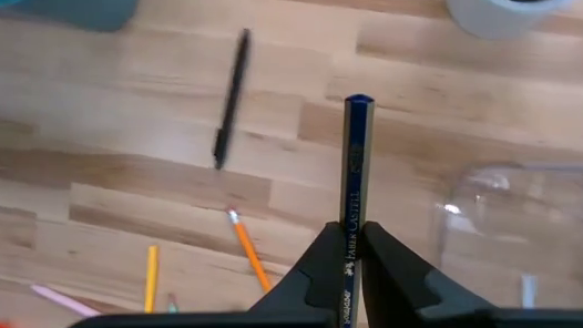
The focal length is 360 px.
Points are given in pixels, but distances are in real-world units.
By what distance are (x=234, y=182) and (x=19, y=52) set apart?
0.285 meters

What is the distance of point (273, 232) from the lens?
0.377 m

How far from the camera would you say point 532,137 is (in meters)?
0.320

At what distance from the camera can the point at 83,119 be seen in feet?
1.364

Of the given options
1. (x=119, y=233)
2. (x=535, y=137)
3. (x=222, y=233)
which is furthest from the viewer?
(x=119, y=233)

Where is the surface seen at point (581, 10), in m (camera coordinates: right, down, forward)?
(0.263, -0.140, 0.308)

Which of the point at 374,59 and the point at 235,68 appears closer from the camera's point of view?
the point at 374,59

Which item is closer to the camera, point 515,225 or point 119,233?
point 515,225

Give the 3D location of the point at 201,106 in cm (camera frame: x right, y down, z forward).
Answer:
(-9.3, -5.9, 38.6)

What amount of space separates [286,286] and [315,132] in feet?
0.992

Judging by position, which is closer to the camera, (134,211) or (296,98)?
(296,98)

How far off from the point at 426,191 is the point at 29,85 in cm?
44.8

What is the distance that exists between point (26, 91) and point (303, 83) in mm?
316

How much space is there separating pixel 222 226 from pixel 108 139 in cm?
16.0

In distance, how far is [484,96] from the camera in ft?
1.076

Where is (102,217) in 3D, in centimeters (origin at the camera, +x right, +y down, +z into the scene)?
(-21.1, 6.1, 41.8)

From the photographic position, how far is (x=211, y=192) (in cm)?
38.9

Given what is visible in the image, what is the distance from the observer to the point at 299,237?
371 millimetres

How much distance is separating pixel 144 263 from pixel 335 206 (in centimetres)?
22.3

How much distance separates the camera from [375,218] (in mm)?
355

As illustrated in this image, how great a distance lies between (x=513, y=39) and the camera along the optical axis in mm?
320

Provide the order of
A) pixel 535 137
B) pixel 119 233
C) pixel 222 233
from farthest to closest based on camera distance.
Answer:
pixel 119 233, pixel 222 233, pixel 535 137

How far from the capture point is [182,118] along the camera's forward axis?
39.1 centimetres
